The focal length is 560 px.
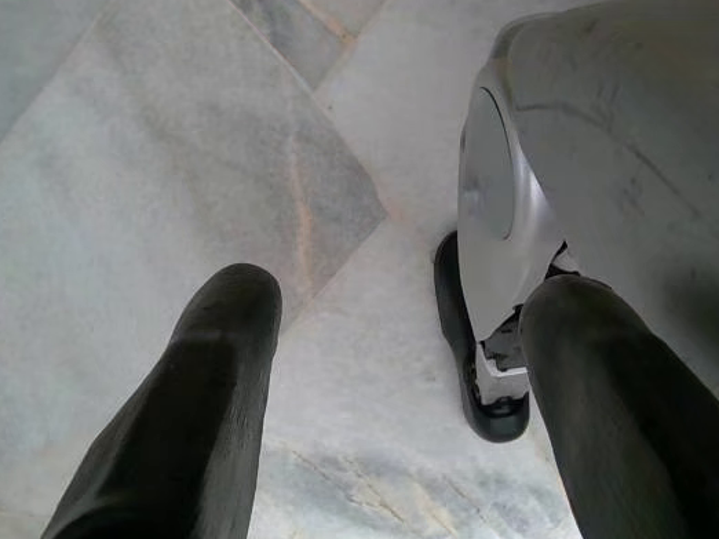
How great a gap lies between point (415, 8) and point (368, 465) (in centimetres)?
44.1

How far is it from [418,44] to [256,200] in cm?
21.1

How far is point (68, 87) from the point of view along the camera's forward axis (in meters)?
0.551

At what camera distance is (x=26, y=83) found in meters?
0.553

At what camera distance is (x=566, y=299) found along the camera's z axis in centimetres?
9.4

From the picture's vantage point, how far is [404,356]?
0.548 m

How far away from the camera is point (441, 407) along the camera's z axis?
0.549m

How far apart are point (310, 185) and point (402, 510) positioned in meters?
0.338

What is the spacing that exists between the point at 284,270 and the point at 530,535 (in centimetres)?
36.3

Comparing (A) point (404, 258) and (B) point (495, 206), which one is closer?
(B) point (495, 206)

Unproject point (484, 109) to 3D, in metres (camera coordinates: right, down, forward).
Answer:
(0.045, -0.058, 0.205)

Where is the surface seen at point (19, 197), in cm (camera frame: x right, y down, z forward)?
(-34.4, -7.2, 56.4)

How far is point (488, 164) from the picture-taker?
210 mm

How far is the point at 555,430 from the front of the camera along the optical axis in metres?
0.089

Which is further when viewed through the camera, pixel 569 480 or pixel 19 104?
pixel 19 104

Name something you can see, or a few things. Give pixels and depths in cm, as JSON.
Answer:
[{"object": "marble floor", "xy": [83, 134], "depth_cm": 55.4}]

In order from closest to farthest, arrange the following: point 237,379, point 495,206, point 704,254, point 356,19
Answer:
1. point 237,379
2. point 704,254
3. point 495,206
4. point 356,19

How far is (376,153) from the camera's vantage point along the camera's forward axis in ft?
1.754
